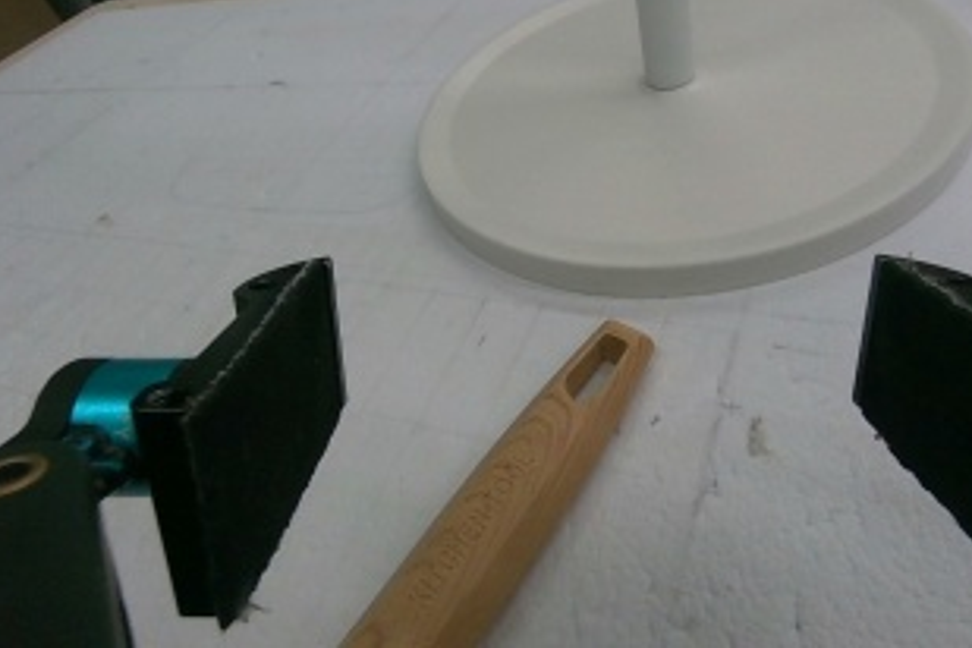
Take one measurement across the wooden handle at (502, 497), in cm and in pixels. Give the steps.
Actual size ≈ 2.3 cm
Opposite edges: (473, 475), (553, 536)
Apparent size = √((553 - 473)² + (536 - 475)²) = 101 px
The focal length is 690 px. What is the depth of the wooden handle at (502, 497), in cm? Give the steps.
Distance = focal length · actual size / apparent size = 690 · 2.3 / 101 = 15.7 cm
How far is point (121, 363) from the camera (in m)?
0.077
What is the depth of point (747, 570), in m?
0.143
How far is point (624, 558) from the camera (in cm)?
15.1
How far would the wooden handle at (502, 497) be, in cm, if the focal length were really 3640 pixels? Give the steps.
Distance = focal length · actual size / apparent size = 3640 · 2.3 / 101 = 82.9 cm
